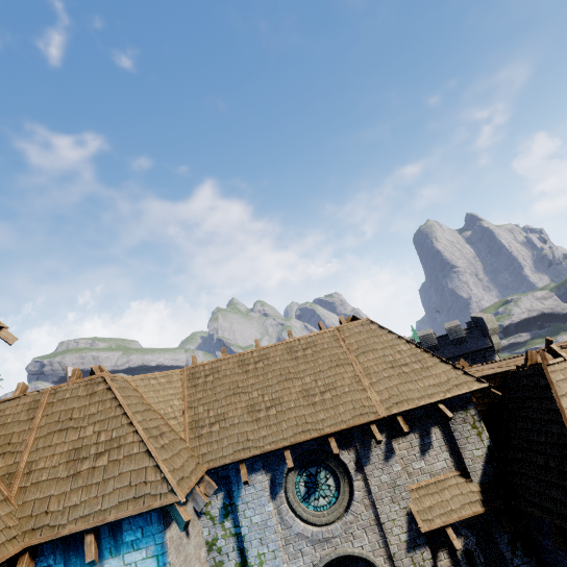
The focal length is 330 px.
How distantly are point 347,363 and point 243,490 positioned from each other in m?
5.09

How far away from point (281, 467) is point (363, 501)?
249 centimetres

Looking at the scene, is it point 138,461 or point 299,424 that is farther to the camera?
point 299,424

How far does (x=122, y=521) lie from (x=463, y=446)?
9.35m

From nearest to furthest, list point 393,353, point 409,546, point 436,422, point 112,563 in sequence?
point 112,563, point 409,546, point 436,422, point 393,353

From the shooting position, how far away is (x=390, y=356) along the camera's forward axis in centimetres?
1151

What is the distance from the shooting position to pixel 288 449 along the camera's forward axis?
9.46 m

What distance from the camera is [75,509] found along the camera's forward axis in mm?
6341

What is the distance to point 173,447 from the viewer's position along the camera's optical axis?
8.52 metres

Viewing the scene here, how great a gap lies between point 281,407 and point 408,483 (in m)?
4.25

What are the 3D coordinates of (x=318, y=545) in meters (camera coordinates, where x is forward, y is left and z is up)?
(9.05, -0.95, -7.33)

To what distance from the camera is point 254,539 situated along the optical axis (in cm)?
891

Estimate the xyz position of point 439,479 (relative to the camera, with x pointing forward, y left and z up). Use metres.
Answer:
(9.83, -4.56, -5.84)

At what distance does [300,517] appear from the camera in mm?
9386

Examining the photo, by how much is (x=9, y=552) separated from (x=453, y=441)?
11097 mm

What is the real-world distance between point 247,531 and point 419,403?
6.10 metres

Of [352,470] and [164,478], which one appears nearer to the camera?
[164,478]

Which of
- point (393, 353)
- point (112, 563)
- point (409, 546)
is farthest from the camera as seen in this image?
point (393, 353)

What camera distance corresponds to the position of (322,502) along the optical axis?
962cm

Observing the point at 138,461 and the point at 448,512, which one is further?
the point at 448,512

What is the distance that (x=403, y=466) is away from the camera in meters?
9.94

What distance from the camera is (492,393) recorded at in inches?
404

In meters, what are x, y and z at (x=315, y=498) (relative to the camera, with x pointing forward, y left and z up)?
(9.64, -0.92, -6.40)
